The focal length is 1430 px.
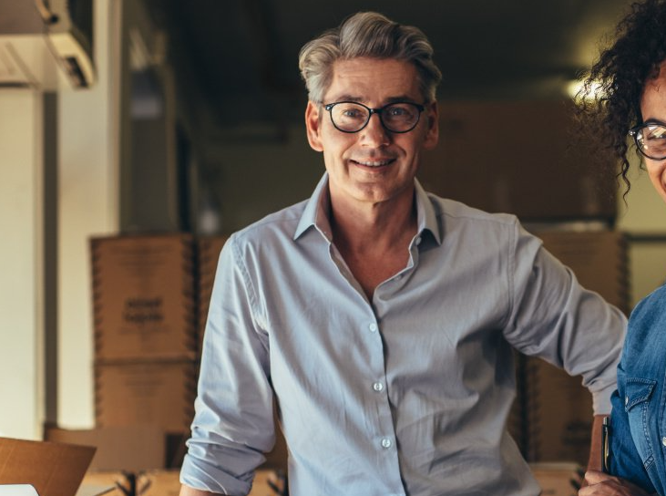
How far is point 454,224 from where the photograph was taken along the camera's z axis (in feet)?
7.56

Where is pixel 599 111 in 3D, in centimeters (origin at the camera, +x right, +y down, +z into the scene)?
(38, -19, 208)

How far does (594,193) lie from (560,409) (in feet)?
3.01

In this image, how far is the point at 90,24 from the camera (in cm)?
407

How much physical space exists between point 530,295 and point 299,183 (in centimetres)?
857

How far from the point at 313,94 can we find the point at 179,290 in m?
2.49

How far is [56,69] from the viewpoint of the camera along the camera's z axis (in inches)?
159

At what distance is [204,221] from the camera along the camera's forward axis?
10.6m

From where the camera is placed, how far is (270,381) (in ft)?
7.52

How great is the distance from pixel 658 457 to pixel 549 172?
3291 mm

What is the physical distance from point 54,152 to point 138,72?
5.22ft

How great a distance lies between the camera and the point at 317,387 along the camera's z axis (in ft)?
7.21

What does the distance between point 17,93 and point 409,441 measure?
301 centimetres

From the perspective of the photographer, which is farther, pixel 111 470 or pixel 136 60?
pixel 136 60

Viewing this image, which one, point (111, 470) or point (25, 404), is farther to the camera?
point (25, 404)

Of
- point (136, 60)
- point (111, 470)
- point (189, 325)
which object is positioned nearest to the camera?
point (111, 470)

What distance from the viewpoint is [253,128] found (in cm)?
1047

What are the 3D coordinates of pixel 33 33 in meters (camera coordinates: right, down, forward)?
(-0.75, -0.53, 3.65)

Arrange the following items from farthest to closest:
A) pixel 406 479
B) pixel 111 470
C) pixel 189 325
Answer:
1. pixel 189 325
2. pixel 111 470
3. pixel 406 479

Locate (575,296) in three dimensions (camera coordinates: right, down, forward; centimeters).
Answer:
(39, 8, 231)

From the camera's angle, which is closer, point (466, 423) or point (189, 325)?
point (466, 423)

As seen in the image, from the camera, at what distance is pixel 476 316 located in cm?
222

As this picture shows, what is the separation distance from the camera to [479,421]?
220 cm
